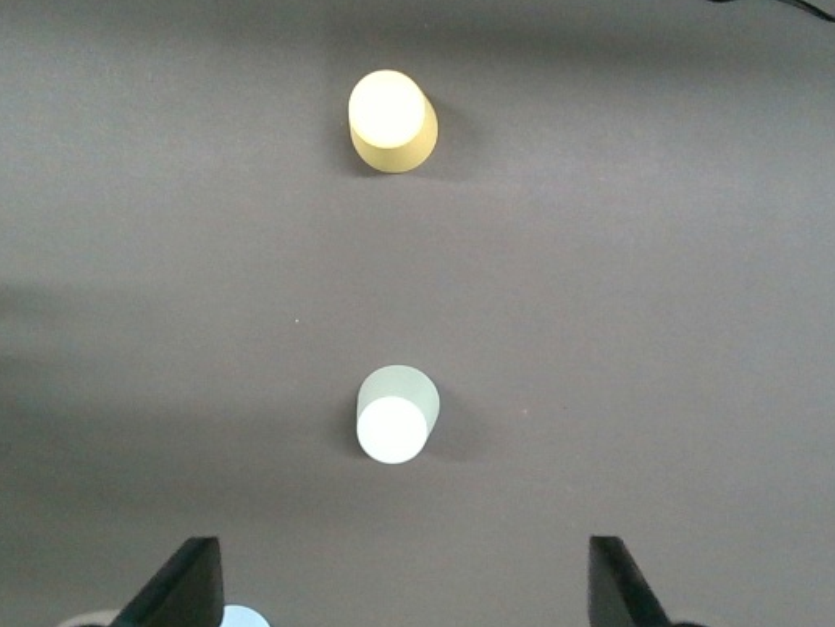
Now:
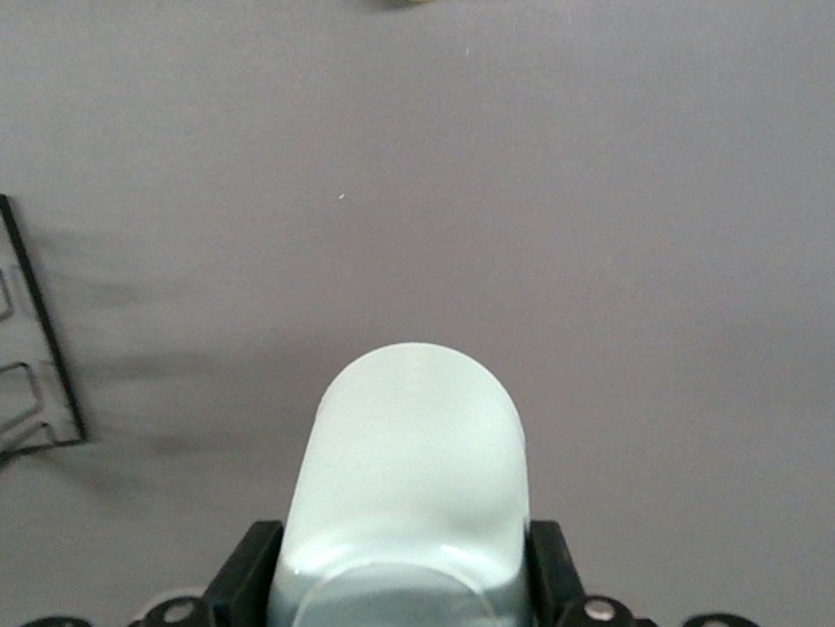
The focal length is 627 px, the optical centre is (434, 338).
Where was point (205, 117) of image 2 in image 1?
[189, 238]
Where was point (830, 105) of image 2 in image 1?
[726, 307]
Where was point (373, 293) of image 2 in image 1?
[312, 411]
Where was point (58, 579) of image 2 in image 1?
out of view
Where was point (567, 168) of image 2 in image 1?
[497, 327]
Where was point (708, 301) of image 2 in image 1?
[612, 460]
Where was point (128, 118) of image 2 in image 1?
[122, 229]
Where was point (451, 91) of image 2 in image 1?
[404, 248]
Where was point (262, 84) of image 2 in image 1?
[243, 219]
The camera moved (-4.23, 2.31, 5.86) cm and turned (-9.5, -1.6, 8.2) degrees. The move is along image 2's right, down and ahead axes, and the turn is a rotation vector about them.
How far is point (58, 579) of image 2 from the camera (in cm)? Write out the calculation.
Same point in image 1: out of view, so can't triangulate
Depth: about 62.3 cm
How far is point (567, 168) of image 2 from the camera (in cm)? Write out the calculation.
Same point in image 1: (497, 327)
Lens distortion: small
Corrected for the turn = (497, 327) rotated by (9.5, 1.6, -8.2) degrees = (506, 211)
Shift in x = 506 - 567 = -61 px
Pixels from centre = 506 - 434 = 72 px
Depth = (focal length * move right - pixels from centre * move ahead) / shift = (627 * (-4.23) - 72 * 5.86) / (-61) = (-2652.21 - 421.92) / (-61) = -3074.13 / (-61) = 50.4 cm
